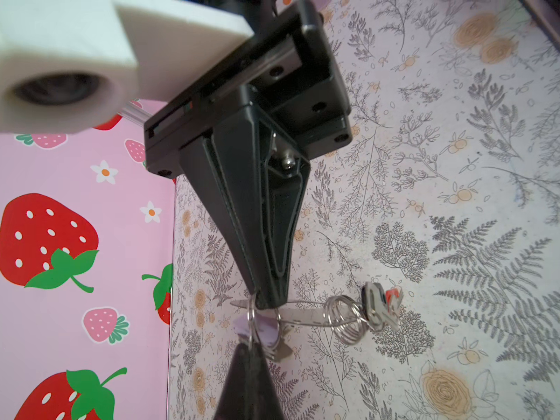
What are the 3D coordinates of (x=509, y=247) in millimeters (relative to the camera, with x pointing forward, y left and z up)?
(261, -222, -35)

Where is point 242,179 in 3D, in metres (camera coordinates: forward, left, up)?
(0.098, 0.017, 0.012)

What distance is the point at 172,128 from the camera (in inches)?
4.41

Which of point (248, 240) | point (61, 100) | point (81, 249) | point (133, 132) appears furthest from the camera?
point (133, 132)

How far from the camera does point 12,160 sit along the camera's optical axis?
16.49 inches

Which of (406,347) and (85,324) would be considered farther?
(85,324)

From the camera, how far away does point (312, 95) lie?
0.107m

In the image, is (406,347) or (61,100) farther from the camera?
(406,347)

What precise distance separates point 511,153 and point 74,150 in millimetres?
781

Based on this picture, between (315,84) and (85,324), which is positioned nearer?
(315,84)

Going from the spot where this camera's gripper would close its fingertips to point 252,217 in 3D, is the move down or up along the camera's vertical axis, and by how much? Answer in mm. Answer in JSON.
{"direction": "up", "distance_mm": 52}

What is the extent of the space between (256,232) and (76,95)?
0.072 m

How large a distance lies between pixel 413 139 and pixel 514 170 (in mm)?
101

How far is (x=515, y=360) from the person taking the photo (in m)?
0.238

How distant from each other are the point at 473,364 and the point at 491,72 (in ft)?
0.979

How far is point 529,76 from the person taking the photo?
0.290 metres

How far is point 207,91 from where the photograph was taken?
10.6 centimetres

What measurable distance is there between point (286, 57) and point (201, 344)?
521 mm

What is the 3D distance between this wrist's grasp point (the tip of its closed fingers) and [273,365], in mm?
327

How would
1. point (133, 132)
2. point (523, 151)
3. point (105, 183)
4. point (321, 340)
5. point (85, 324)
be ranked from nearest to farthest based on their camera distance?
point (523, 151) → point (321, 340) → point (85, 324) → point (105, 183) → point (133, 132)

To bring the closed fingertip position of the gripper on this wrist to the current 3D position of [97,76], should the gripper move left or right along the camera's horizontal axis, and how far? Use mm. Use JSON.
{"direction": "left", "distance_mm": 31}

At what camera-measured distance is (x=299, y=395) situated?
1.091 ft

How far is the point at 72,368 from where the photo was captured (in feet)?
1.305

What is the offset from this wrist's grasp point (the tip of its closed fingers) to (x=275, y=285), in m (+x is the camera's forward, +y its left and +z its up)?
(0.019, -0.010, 0.021)

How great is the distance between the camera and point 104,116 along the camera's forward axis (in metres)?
0.064

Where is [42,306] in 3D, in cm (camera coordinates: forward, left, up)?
(39.0, 45.8, -17.3)

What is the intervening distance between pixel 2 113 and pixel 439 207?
35.5 centimetres
